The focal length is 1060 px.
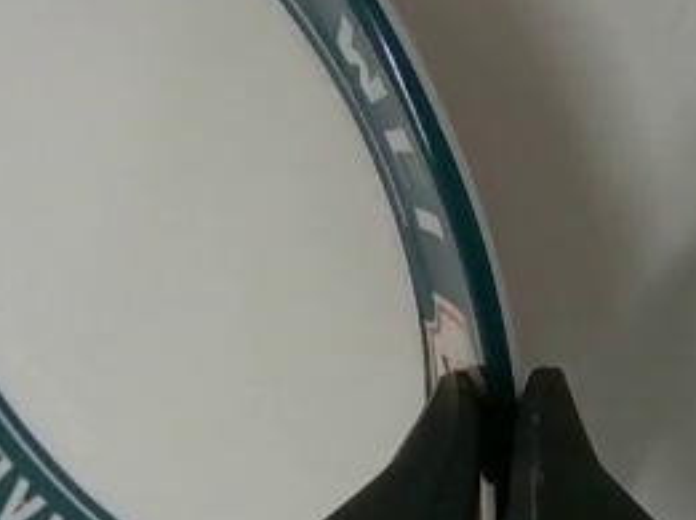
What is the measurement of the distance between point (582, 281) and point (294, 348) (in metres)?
0.065

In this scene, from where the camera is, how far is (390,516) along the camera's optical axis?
0.093 metres

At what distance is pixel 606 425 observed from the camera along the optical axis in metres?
0.169

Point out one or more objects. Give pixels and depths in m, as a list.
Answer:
- green-rimmed plate (121, 198): 0.213 m

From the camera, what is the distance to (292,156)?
0.183 m

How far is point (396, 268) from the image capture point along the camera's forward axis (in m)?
0.180

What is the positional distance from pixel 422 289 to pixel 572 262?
0.081 feet

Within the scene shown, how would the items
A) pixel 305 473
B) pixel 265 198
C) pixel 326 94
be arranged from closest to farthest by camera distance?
pixel 326 94 → pixel 265 198 → pixel 305 473

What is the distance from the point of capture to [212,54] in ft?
0.600

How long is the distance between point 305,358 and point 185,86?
0.055m

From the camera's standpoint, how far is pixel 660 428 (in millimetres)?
163

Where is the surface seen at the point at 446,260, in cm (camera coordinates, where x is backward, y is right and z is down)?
(-15.0, 1.4, 0.0)

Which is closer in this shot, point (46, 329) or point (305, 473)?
point (305, 473)

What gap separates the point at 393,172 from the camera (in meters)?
0.163

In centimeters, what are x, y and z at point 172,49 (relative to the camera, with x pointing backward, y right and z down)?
(-18.8, -2.9, -3.6)

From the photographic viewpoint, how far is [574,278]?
0.530 ft

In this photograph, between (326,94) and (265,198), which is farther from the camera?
(265,198)
